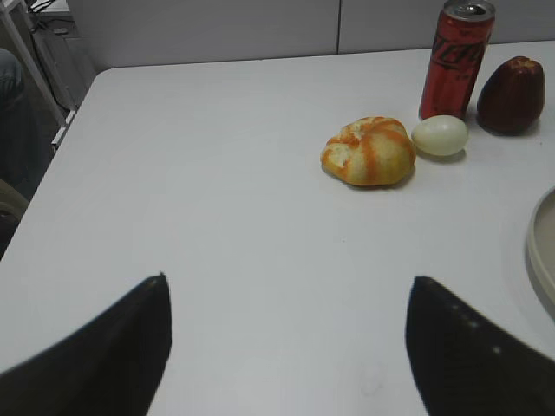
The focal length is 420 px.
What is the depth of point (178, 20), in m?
0.650
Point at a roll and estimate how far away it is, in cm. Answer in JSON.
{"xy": [368, 151], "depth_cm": 46.0}
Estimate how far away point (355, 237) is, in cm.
43.4
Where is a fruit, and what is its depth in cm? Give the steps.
Location: (511, 96)
Opposite edges: (511, 59), (511, 135)
Apparent size = 135 - 59 = 76 px
Physical size ≈ 9.4 cm
Depth = focal length * physical size / apparent size = 420 * 9.4 / 76 = 51.9 cm
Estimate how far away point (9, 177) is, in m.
1.025
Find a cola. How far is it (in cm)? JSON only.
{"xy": [457, 58], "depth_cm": 47.9}
